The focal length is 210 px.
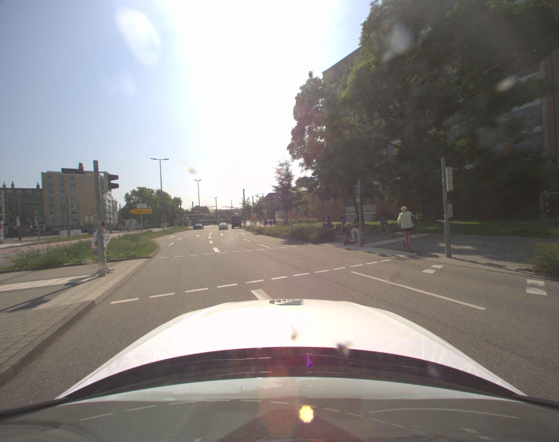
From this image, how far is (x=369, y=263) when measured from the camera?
721 cm

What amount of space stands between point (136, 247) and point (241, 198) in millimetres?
41506

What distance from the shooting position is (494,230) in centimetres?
1117

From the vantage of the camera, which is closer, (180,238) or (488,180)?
(488,180)

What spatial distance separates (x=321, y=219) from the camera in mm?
40896

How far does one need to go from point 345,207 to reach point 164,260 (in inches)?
1274

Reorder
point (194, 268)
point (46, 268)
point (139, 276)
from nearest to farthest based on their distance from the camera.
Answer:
point (139, 276)
point (194, 268)
point (46, 268)

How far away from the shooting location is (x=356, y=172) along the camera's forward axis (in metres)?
16.9

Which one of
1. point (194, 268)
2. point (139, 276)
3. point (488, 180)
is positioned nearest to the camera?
point (139, 276)

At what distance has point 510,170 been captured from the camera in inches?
506

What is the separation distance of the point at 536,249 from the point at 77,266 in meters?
15.3

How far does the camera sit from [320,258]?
8.26 meters

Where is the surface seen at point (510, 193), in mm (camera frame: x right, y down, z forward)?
(18444, -2099, 17010)

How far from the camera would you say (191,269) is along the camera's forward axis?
23.9ft

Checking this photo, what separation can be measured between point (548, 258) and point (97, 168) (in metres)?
12.3

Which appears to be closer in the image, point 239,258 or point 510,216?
point 239,258

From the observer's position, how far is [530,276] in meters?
5.03

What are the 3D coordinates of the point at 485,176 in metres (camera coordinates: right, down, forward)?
(13.30, -2.84, 13.74)

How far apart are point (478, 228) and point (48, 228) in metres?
120

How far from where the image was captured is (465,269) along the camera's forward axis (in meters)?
5.92

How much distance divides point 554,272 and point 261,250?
1018 cm

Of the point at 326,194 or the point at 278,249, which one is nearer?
the point at 278,249

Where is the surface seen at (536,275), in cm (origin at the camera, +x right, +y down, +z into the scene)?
(602, 131, 497)
